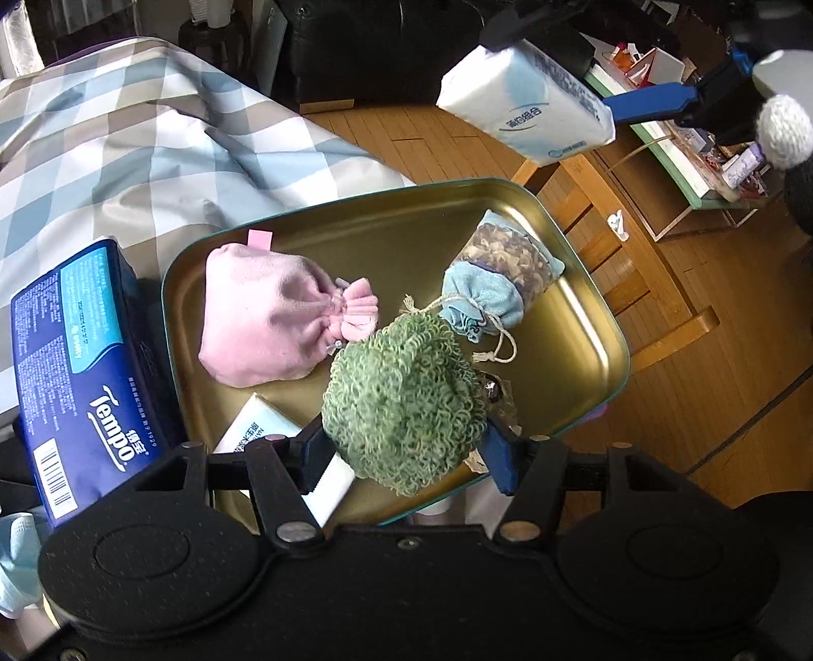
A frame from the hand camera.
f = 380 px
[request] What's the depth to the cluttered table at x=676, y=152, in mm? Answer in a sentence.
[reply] In camera coordinates, the cluttered table at x=676, y=152 has a depth of 861 millimeters.
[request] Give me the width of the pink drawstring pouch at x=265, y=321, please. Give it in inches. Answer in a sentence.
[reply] Measured across, the pink drawstring pouch at x=265, y=321 comes to 2.9 inches.
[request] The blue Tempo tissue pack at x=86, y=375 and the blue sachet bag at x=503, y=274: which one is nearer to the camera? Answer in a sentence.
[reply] When the blue Tempo tissue pack at x=86, y=375 and the blue sachet bag at x=503, y=274 are compared by distance to the camera, the closer is the blue Tempo tissue pack.
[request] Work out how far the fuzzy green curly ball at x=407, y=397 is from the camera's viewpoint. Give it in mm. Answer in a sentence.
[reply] The z-distance from the camera to the fuzzy green curly ball at x=407, y=397 is 113 millimeters.
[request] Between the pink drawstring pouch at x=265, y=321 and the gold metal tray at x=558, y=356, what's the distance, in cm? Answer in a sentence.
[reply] The distance from the pink drawstring pouch at x=265, y=321 to the gold metal tray at x=558, y=356 is 22.2 centimeters.
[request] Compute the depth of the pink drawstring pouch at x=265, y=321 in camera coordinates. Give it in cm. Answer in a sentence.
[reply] The pink drawstring pouch at x=265, y=321 has a depth from the camera of 19.5 centimeters.
